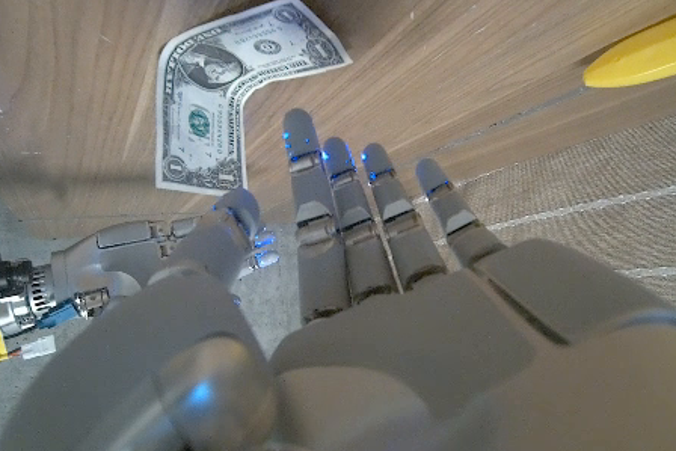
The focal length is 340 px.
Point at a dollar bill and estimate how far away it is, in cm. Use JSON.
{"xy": [270, 44], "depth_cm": 19.5}
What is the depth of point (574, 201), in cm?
59.8
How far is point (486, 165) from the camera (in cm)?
64.0
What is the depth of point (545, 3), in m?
0.200
